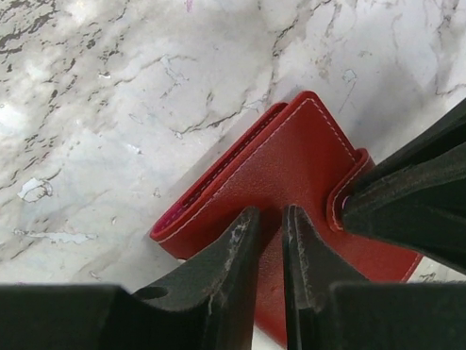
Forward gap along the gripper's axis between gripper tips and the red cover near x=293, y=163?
2.2 cm

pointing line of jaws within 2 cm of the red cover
yep

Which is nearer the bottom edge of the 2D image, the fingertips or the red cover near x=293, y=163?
the fingertips

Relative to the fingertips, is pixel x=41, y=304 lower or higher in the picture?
lower

